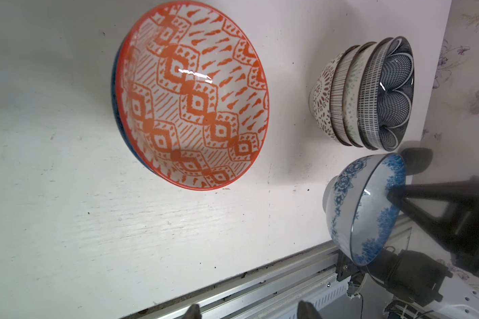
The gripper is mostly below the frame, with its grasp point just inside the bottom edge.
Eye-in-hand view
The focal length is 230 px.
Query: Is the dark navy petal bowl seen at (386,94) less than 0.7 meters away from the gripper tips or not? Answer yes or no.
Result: yes
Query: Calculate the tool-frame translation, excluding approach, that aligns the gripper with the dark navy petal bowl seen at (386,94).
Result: right 0.174 meters, up 0.053 meters
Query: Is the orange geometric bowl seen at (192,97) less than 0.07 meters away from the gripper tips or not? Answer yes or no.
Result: no
